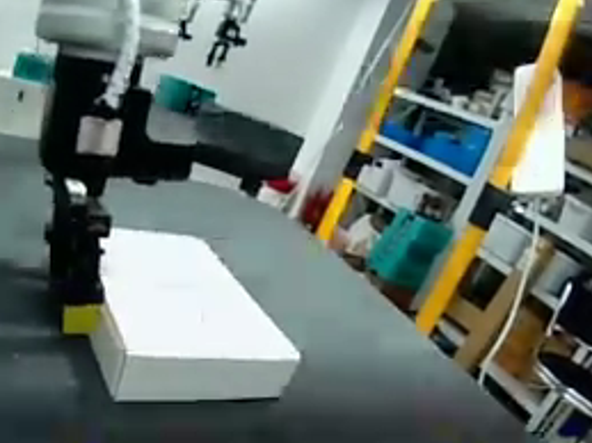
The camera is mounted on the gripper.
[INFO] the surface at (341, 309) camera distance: 0.64 m
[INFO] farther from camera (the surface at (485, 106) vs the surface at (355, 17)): the surface at (355, 17)
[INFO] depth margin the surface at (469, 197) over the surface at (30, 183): 2.37 m
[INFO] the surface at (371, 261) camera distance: 3.02 m
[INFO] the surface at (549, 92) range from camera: 0.77 m
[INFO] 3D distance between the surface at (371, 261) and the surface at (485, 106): 1.32 m
